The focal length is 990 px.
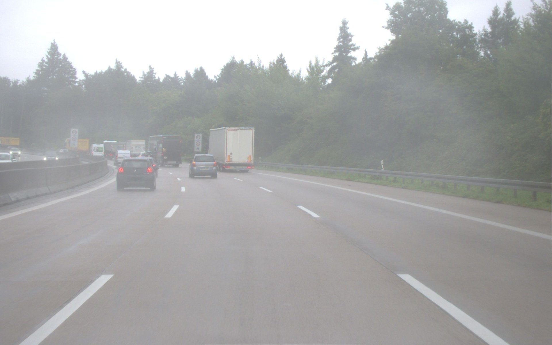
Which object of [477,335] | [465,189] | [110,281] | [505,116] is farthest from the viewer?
[505,116]

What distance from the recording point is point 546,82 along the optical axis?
5125 cm

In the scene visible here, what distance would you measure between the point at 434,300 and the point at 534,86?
46.0 meters

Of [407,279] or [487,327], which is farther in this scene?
[407,279]

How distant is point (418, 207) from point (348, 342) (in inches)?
849

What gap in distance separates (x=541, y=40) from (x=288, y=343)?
4613 centimetres

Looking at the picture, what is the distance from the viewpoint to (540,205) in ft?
97.3

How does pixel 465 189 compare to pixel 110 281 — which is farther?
pixel 465 189

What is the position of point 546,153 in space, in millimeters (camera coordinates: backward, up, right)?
(-43487, 657, 12043)

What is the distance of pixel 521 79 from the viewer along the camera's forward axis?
2056 inches

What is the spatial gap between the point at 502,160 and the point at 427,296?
4070 centimetres

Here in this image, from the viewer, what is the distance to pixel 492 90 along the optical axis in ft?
209

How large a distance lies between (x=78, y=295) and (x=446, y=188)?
34275mm

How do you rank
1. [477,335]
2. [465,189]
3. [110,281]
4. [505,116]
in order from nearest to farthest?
[477,335], [110,281], [465,189], [505,116]

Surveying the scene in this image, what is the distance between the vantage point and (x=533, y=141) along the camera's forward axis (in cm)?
4495

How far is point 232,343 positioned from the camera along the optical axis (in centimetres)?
805

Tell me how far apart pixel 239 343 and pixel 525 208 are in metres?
22.2

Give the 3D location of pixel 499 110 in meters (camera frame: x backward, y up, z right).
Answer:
(-62.58, 3.71, 14.30)

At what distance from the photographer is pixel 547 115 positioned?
50221mm

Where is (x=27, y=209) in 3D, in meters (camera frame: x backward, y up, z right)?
(-27.10, -1.10, -6.79)

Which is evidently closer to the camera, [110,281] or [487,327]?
[487,327]

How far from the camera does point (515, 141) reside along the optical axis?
1909 inches

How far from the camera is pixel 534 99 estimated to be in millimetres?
53263
